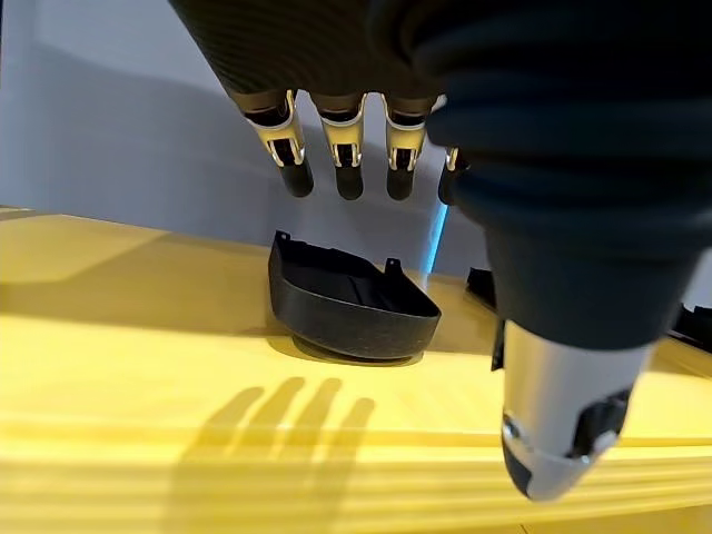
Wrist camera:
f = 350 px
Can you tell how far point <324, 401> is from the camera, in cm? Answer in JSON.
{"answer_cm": 14.3}

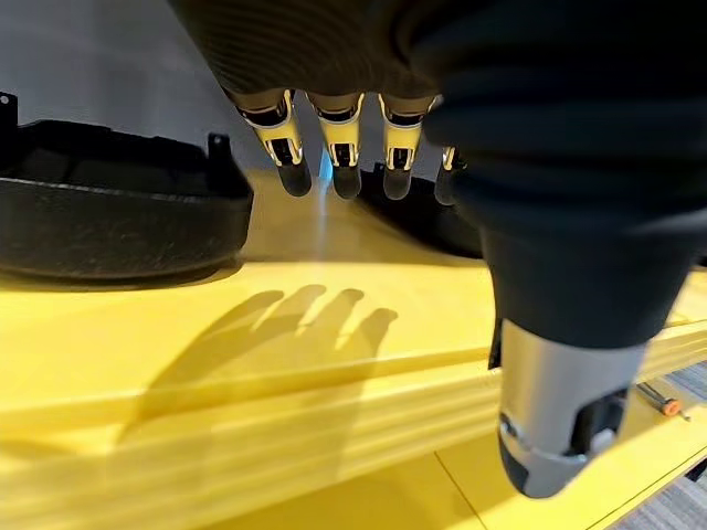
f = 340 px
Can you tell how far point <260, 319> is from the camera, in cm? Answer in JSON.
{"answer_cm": 15.8}

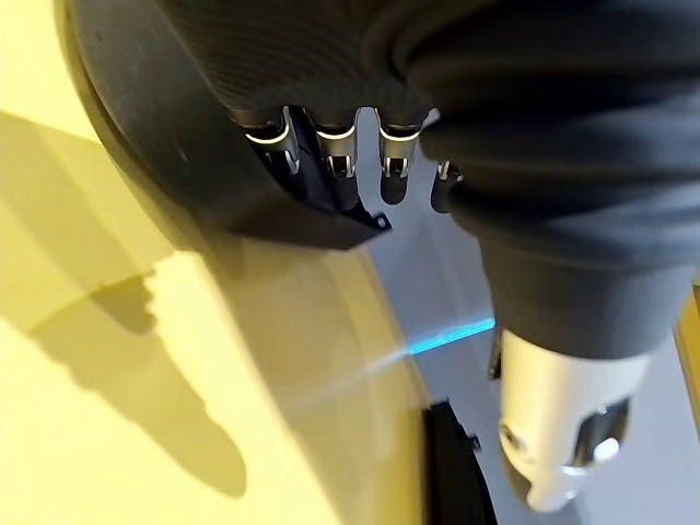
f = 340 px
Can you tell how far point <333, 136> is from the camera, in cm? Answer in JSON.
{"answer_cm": 14.6}

